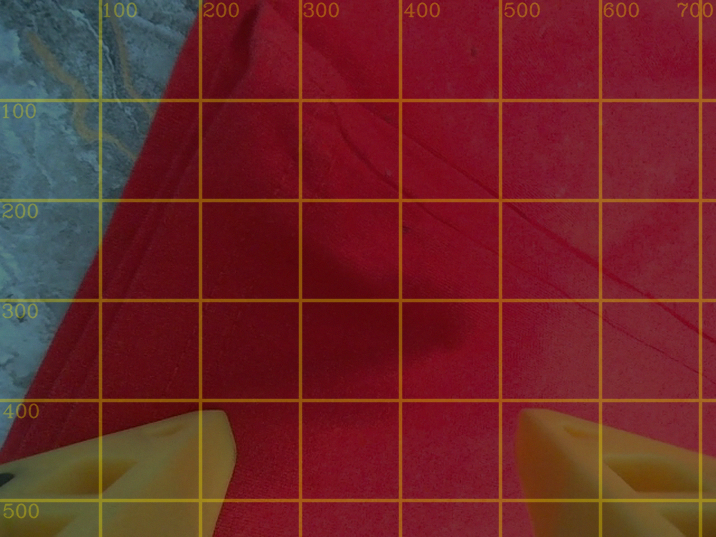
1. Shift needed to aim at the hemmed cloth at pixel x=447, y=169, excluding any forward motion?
right: 2.0 cm / up: 4.6 cm
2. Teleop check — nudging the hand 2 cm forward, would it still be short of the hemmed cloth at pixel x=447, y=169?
yes
